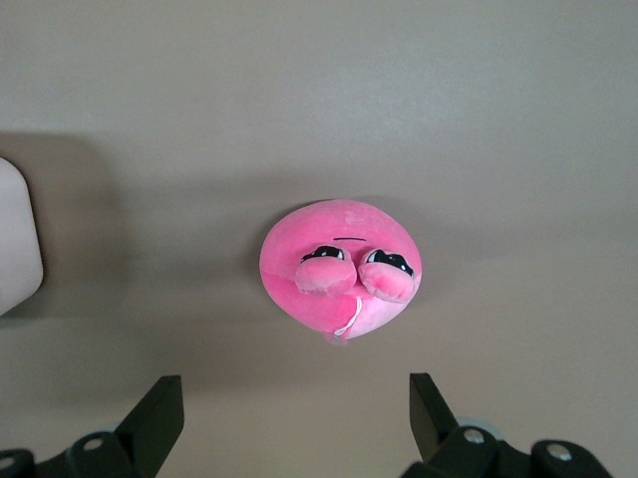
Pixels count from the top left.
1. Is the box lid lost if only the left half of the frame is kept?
No.
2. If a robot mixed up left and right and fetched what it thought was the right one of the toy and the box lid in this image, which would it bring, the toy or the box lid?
The box lid.
